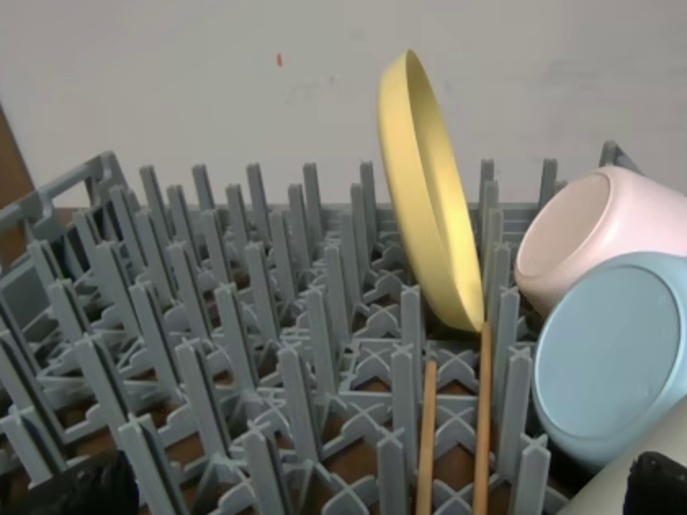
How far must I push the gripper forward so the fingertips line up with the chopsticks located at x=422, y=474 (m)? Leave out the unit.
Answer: 0.131
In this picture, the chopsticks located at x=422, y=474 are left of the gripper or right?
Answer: right
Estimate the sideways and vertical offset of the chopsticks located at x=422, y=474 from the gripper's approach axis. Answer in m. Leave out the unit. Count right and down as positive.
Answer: 0.025, 0.128
